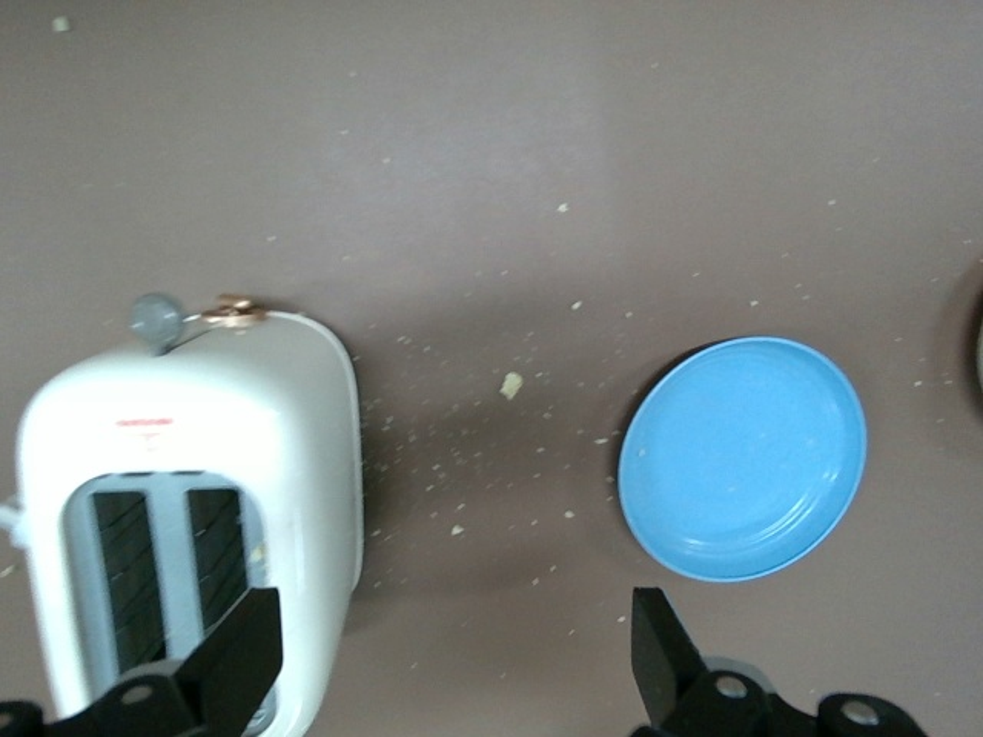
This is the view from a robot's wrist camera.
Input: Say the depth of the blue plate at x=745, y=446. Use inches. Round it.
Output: 19 inches
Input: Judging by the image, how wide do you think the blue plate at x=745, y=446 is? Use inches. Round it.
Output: 8 inches
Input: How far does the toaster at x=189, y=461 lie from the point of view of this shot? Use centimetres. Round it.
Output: 27 centimetres
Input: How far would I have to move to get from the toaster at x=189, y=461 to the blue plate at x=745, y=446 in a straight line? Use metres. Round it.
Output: 0.39 metres
